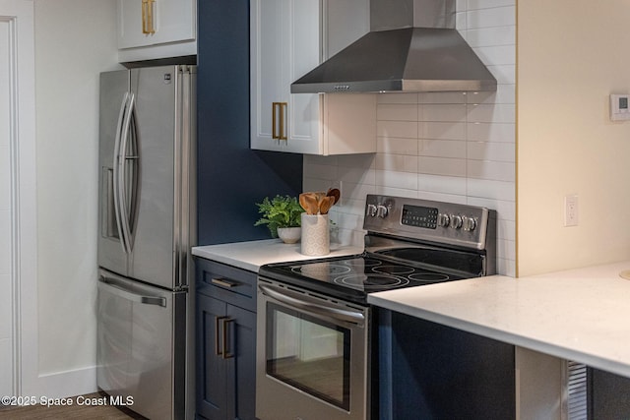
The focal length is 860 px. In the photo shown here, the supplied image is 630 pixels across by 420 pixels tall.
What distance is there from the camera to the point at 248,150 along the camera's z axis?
394 cm

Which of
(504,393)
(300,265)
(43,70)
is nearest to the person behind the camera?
(504,393)

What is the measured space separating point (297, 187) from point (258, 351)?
1025 mm

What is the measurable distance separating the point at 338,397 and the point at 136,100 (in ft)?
5.75

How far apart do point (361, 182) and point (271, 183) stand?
1.55 feet

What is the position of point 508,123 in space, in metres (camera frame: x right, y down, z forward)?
(0.69, -0.31, 3.08)

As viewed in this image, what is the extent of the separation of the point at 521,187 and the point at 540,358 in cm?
67

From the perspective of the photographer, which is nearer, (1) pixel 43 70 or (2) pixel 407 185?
(2) pixel 407 185

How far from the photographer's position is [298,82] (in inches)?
132

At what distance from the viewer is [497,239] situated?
125 inches

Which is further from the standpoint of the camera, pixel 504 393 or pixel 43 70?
pixel 43 70

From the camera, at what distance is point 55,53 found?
4258 mm

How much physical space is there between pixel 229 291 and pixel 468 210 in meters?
1.06

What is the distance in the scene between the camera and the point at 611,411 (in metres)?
2.71

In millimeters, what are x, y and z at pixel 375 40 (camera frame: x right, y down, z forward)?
(231, -646, 3275)

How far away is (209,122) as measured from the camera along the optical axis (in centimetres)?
379

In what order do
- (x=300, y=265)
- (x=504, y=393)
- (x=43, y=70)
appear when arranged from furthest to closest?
(x=43, y=70), (x=300, y=265), (x=504, y=393)

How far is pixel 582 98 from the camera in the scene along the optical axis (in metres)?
3.25

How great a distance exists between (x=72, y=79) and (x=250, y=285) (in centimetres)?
160

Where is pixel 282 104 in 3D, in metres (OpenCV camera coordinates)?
(-0.14, -0.46, 3.73)

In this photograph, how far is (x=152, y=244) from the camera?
3.90m

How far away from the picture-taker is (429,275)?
324cm

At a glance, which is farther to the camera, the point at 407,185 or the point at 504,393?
the point at 407,185
